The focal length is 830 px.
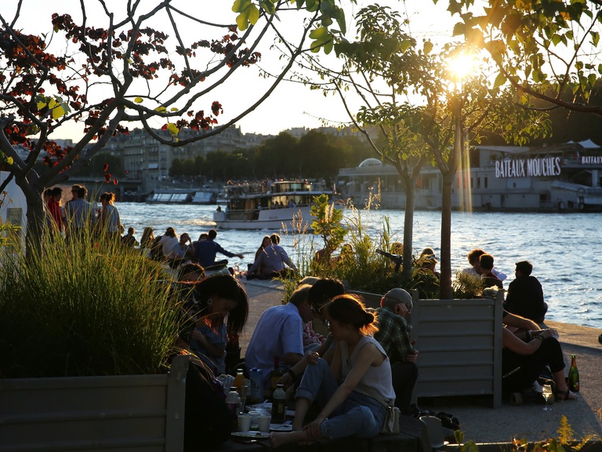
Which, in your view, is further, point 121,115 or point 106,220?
point 121,115

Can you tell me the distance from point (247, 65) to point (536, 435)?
3170 mm

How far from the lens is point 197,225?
70.0 meters

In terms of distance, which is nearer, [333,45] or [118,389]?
[118,389]

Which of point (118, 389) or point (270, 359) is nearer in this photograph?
point (118, 389)

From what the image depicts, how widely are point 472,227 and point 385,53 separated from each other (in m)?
67.1

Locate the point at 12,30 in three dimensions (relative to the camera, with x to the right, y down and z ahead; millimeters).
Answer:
(-1934, -1304, 5588)

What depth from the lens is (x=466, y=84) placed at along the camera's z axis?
7531mm

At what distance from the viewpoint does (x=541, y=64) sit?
4137 millimetres

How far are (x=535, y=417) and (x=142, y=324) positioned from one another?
12.1ft

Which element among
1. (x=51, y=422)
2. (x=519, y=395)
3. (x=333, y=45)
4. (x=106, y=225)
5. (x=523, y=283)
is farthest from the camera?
(x=523, y=283)

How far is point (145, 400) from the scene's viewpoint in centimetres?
293

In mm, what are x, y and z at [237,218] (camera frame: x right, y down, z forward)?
(-4791, -559, 62545)

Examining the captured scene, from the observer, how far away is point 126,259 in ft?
10.5

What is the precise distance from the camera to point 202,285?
180 inches

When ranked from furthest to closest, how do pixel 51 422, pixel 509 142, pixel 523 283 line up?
pixel 509 142
pixel 523 283
pixel 51 422

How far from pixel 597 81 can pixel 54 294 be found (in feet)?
11.5

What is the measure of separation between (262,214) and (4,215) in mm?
48946

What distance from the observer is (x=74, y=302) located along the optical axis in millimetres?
3026

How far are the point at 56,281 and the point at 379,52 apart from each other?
5336 millimetres

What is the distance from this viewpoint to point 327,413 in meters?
3.81

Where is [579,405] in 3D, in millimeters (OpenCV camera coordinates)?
(2056, 1322, 6147)

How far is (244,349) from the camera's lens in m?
8.19
